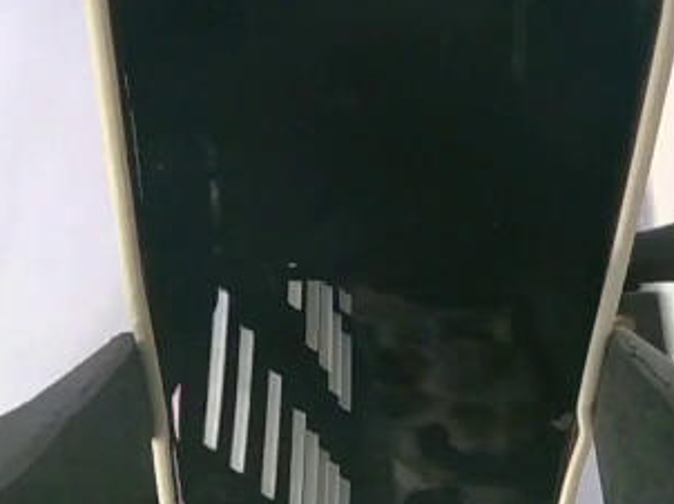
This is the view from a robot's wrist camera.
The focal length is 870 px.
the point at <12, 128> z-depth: 32 inches
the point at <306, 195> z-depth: 5 inches
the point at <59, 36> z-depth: 32 inches
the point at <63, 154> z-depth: 32 inches
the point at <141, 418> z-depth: 5 inches
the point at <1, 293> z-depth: 32 inches
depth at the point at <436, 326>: 5 inches
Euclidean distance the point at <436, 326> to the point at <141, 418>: 2 inches
